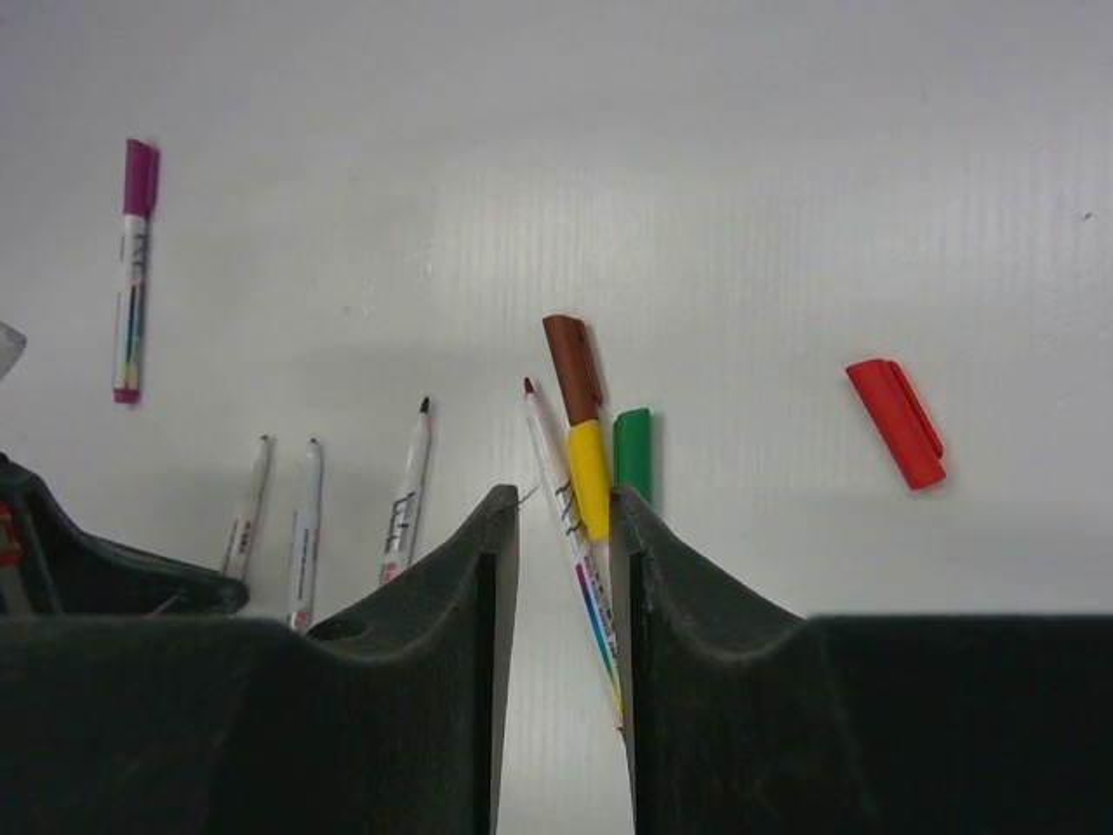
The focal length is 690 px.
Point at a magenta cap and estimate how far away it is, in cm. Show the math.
Location: (141, 169)
Edges: (139, 214), (143, 143)
Apparent size = √((143 − 139)² + (214 − 143)²) = 71 px
Real size ≈ 3.8 cm
Depth = focal length × real size ÷ apparent size = 690 × 3.8 ÷ 71 = 36.9 cm
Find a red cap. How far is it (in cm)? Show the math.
Location: (882, 387)
Edges: (869, 361), (935, 483)
Apparent size = √((935 − 869)² + (483 − 361)²) = 139 px
Real size ≈ 4.1 cm
Depth = focal length × real size ÷ apparent size = 690 × 4.1 ÷ 139 = 20.4 cm
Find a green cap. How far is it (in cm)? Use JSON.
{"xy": [632, 425], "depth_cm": 23.5}
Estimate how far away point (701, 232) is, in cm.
23.8
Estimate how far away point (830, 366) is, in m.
0.218
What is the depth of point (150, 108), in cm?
36.8
